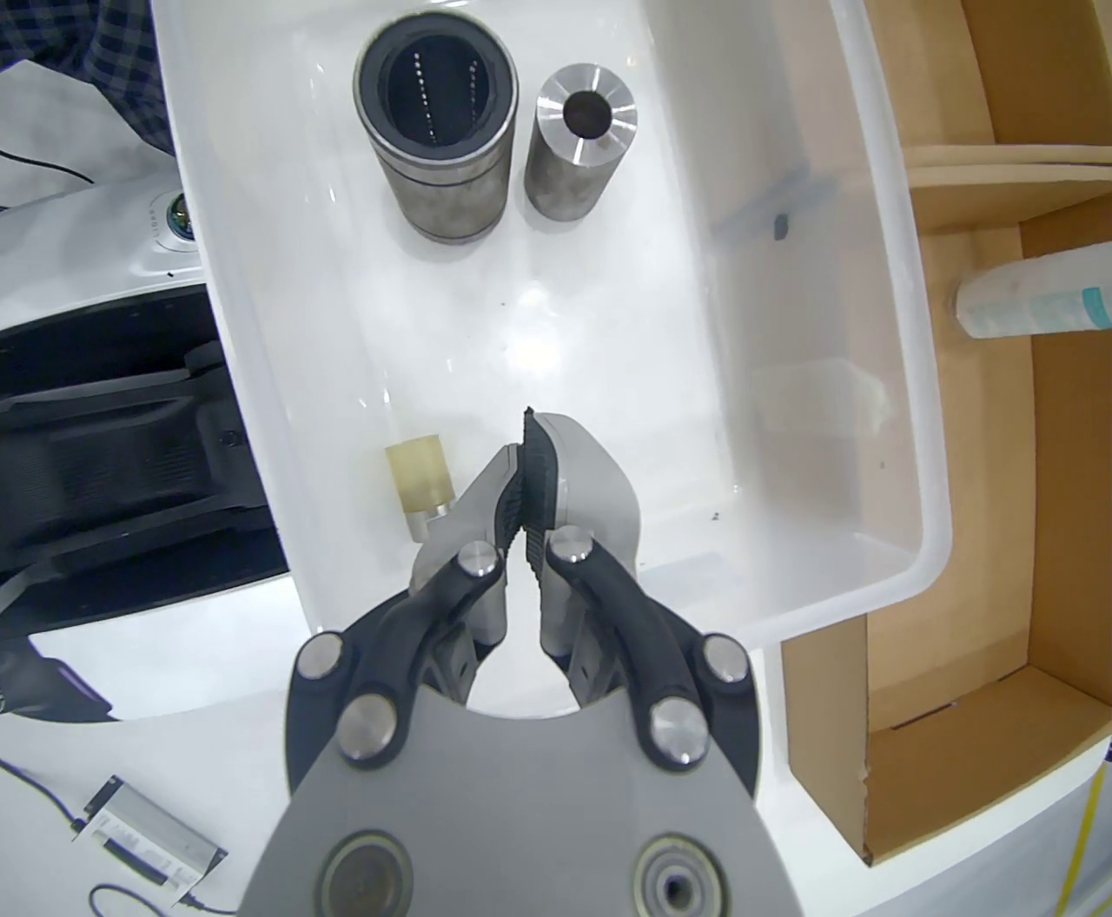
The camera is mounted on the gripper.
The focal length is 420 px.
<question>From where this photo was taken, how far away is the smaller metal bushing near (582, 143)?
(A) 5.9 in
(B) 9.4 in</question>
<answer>(A) 5.9 in</answer>
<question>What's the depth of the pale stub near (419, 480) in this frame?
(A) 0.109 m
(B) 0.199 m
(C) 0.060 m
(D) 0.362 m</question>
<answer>(B) 0.199 m</answer>
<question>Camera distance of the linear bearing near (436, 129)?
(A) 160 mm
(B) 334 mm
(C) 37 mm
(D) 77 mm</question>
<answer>(A) 160 mm</answer>
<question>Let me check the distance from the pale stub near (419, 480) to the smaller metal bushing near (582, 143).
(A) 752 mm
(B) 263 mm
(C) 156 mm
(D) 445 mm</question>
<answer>(C) 156 mm</answer>
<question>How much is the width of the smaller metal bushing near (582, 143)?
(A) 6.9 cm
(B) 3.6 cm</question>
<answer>(B) 3.6 cm</answer>
